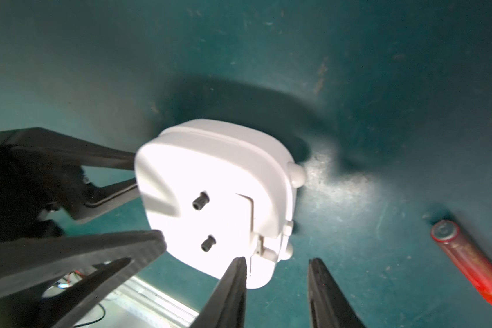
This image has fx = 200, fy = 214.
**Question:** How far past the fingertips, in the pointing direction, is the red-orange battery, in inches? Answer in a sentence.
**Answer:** Moving straight along its axis, the tool tip reaches the level of the red-orange battery after 0.3 in.

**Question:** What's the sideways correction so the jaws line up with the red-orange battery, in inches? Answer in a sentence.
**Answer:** Lining my fingers up with the red-orange battery takes a sideways move of 4.0 in to the right.

